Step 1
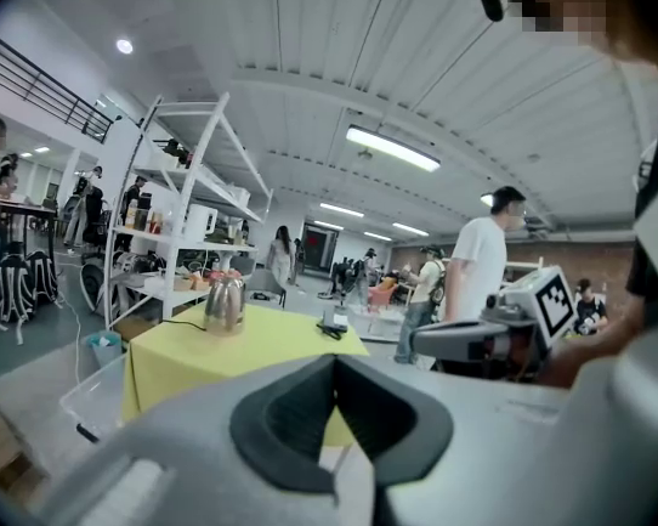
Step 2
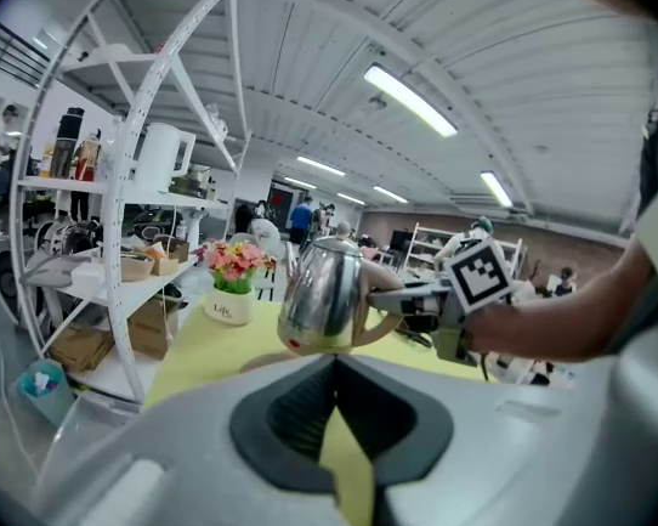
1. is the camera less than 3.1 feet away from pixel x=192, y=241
No
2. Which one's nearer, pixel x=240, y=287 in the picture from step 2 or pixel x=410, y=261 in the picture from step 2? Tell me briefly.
Pixel x=240, y=287 in the picture from step 2.
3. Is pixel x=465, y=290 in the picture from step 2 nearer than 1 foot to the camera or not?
Yes
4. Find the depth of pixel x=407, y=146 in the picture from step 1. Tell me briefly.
5.9 feet.
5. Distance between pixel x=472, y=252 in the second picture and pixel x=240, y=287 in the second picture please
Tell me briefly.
approx 1.4 feet
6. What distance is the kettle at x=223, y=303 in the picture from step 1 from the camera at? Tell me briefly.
Close to 1.9 feet.
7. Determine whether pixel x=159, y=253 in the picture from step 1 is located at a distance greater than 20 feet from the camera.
No
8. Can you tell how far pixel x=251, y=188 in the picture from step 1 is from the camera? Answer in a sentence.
I'd estimate 7.9 feet.
